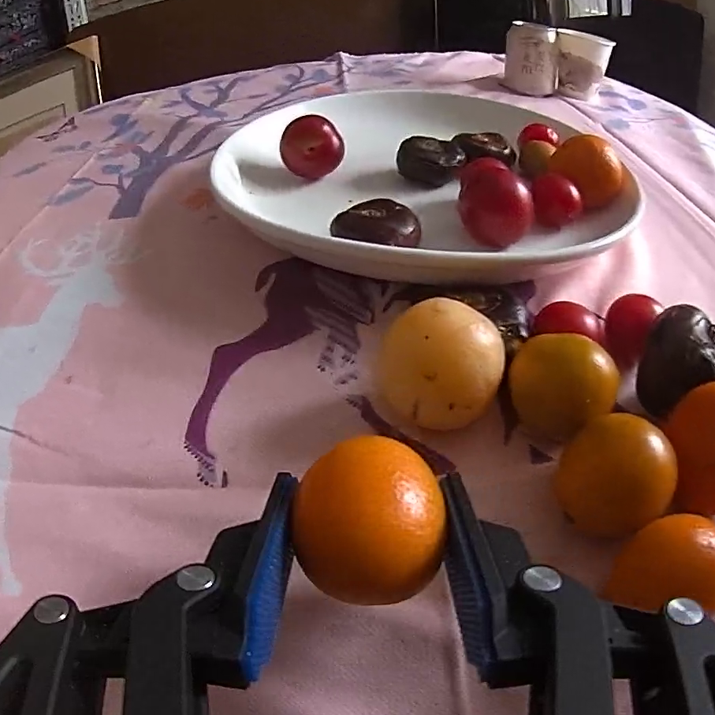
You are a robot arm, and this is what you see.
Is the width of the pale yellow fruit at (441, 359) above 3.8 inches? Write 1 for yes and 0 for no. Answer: 0
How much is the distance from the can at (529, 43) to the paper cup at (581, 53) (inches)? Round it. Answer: 3 inches
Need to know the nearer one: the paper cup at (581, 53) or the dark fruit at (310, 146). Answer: The dark fruit
